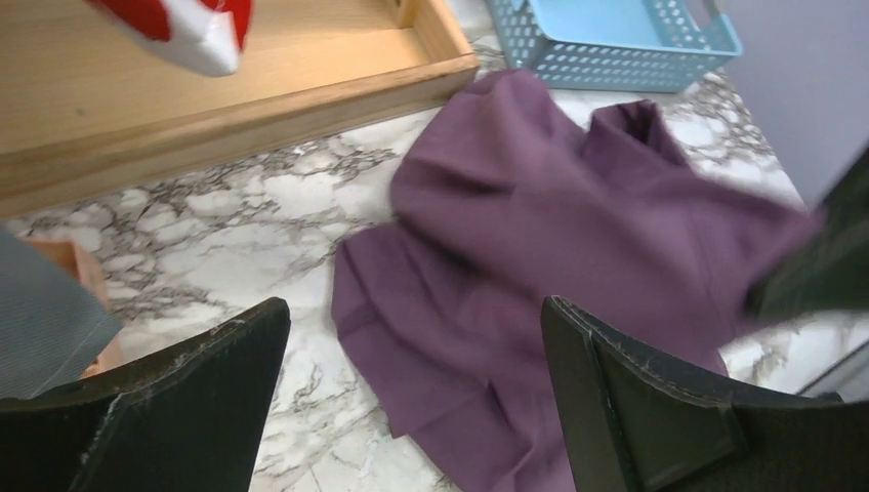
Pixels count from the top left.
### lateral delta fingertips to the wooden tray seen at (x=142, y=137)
left by 0.194 m

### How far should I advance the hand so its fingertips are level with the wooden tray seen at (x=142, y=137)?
0.174 m

